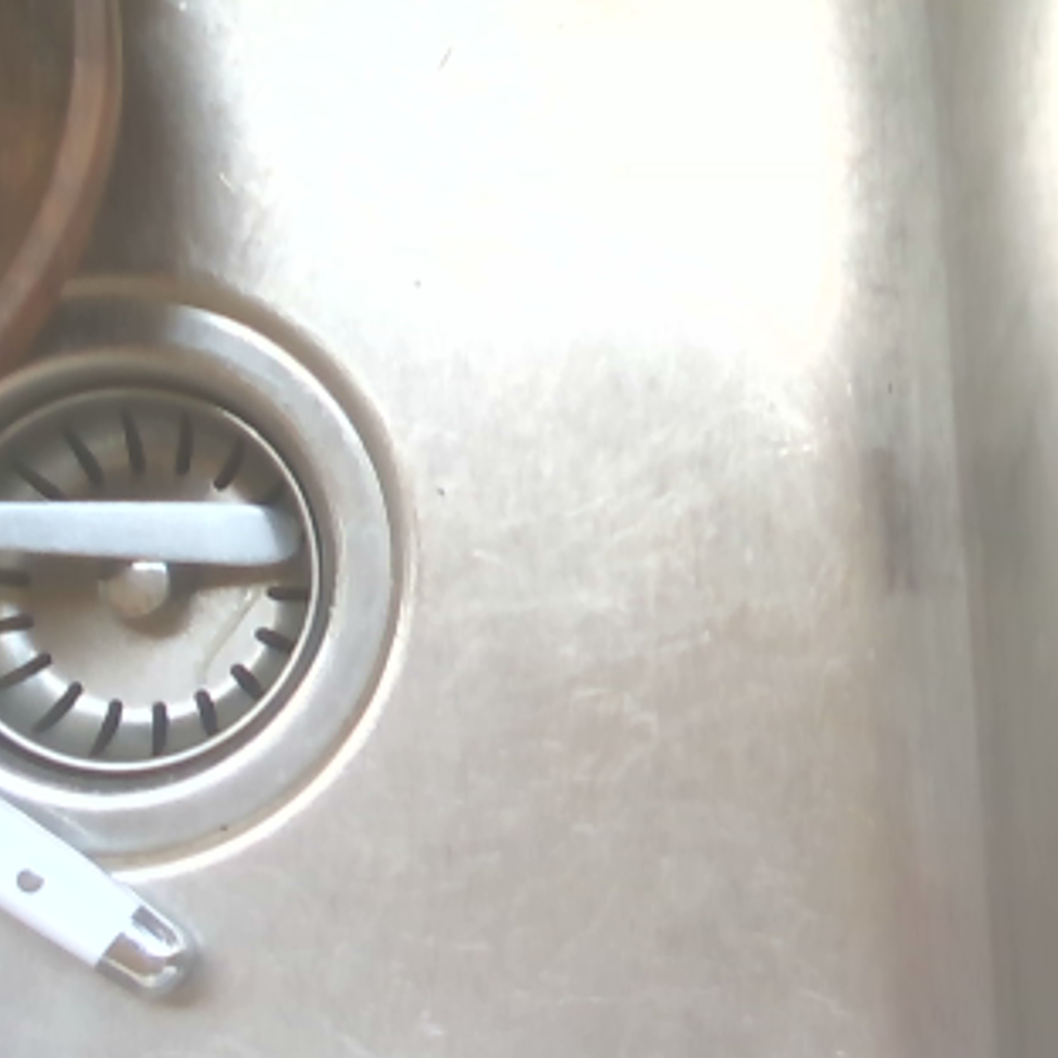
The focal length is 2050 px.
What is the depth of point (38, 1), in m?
0.38
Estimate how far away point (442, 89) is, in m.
0.41
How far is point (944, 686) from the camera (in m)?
0.39
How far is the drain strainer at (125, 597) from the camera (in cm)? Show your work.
Actual size ≈ 7.5 cm
Edges: (125, 388), (125, 771)
Apparent size = 771 − 388 = 383 px
Distance from the camera = focal length × actual size / apparent size = 2050 × 7.5 / 383 = 40.1 cm
